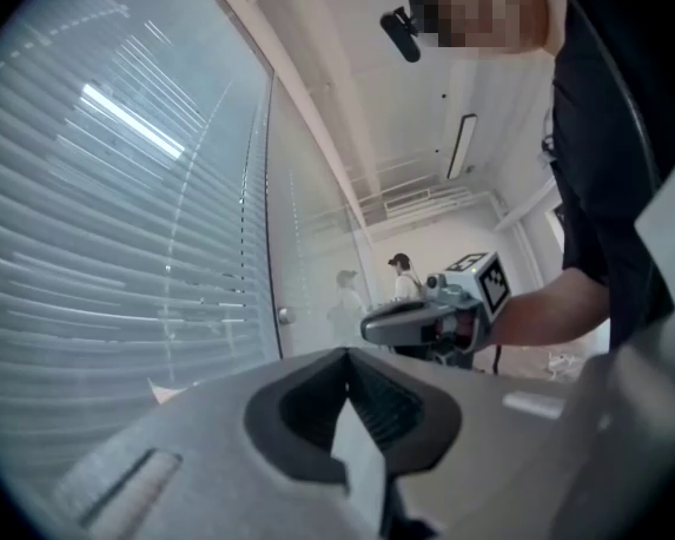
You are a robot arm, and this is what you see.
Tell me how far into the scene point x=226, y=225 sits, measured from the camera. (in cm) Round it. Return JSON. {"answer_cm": 25}
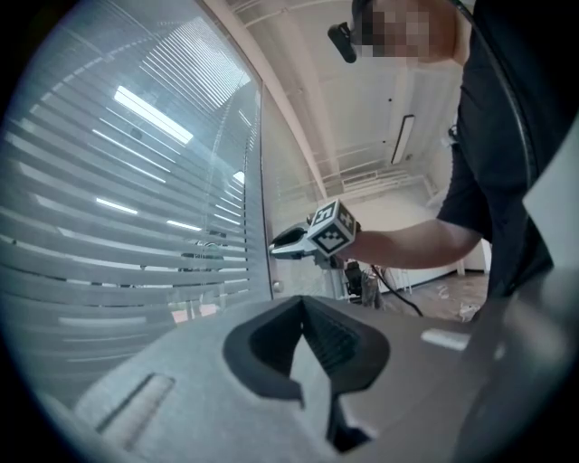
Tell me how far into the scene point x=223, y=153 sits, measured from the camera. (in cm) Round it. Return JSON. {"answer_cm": 29}
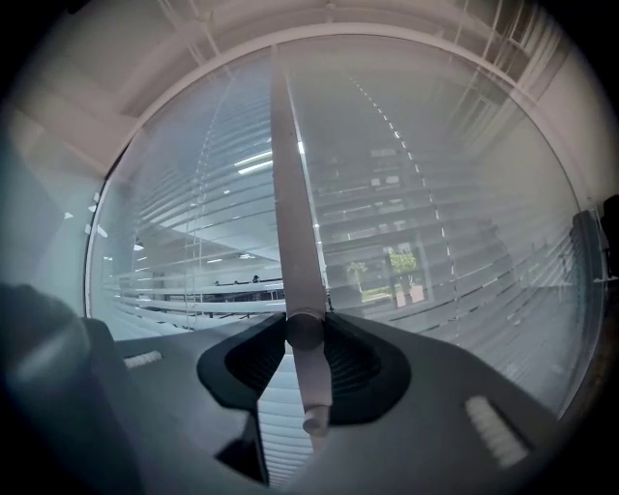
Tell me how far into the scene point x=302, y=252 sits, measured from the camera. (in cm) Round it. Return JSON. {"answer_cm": 11}
